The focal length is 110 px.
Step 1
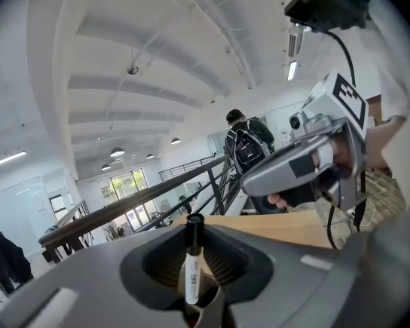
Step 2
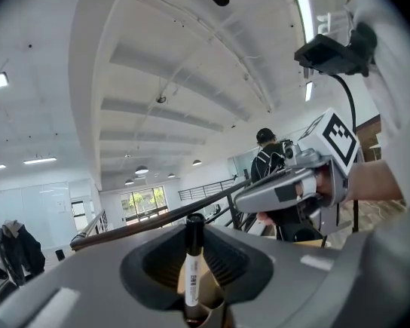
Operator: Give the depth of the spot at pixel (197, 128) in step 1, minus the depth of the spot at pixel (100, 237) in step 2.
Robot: 17.4 feet
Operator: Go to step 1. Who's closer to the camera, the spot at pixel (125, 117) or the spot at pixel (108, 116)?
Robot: the spot at pixel (108, 116)
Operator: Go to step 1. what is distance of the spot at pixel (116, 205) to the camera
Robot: about 1.7 feet
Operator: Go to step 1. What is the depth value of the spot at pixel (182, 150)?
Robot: about 20.3 feet
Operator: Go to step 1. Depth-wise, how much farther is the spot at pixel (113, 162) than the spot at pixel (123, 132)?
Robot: about 2.2 feet
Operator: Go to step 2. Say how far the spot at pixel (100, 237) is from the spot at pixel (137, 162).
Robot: about 19.7 feet
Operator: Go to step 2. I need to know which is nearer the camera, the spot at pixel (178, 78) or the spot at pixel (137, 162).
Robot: the spot at pixel (178, 78)
